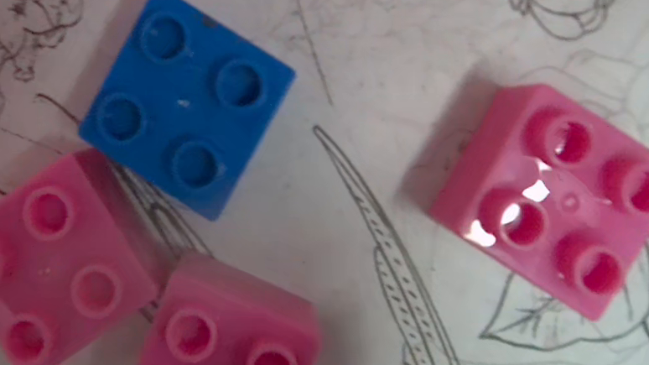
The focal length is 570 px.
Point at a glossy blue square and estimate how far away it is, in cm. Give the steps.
Pixel: (191, 94)
Opposite edges: (145, 177), (227, 28)
Span in the image = sqrt((227 - 145)**2 + (177 - 28)**2) = 170 px
Physical span ~ 3.1 cm
Depth = focal length * physical span / span in the image = 570 * 3.1 / 170 = 10.4 cm
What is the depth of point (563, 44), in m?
0.12
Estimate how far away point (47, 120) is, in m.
0.13
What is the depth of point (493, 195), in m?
0.11
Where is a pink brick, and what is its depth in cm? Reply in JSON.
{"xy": [555, 195], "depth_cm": 10.7}
